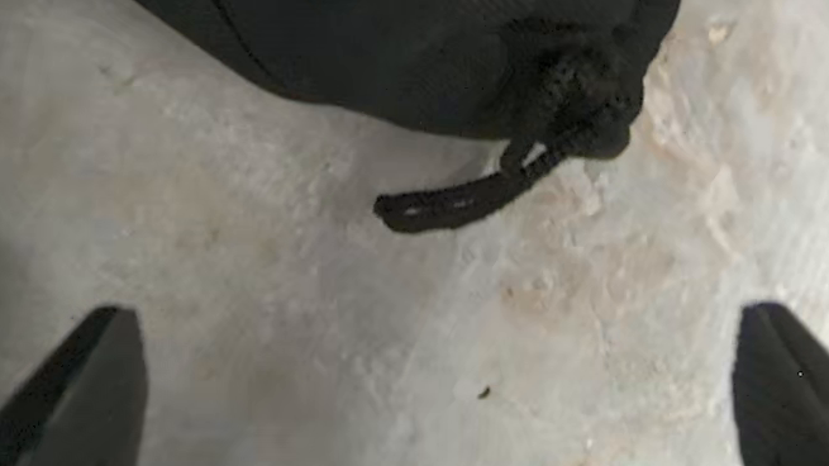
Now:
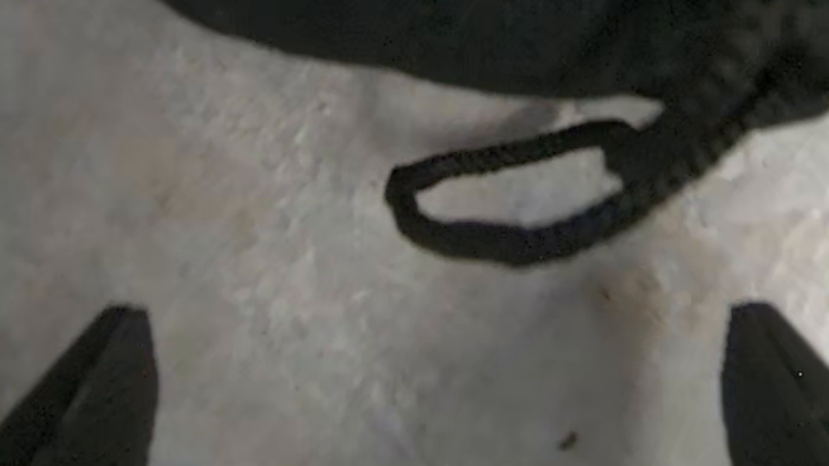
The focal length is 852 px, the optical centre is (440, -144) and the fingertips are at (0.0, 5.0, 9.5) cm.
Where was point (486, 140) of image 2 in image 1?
[436, 186]
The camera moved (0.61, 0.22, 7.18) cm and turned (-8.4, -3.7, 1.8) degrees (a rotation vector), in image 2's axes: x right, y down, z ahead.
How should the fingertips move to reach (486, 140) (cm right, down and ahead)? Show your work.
In image 1: (436, 186)
Lens distortion: small, but non-square pixels can throw off triangulation
Depth by eye ≈ 12.1 cm
Right of the camera ≈ 0.7 cm
Down from the camera ≈ 3.8 cm
From the fingertips = (right, down, depth) − fingertips = (0.7, 3.8, 12.1) − (0.0, 5.0, 9.5) = (0.7, -1.2, 2.6) cm
Between the fingers? no
